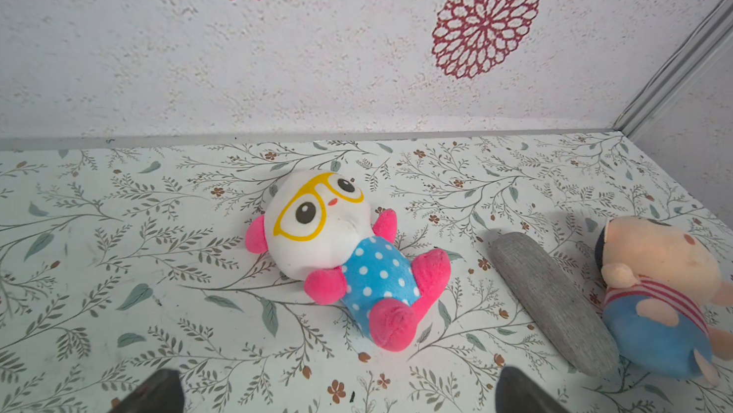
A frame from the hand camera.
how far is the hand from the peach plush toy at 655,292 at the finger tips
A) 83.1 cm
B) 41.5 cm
B
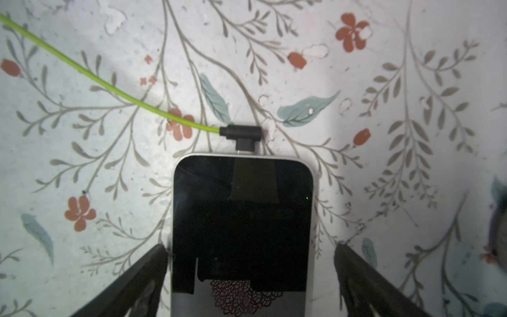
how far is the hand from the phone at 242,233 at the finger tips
1.3 cm.
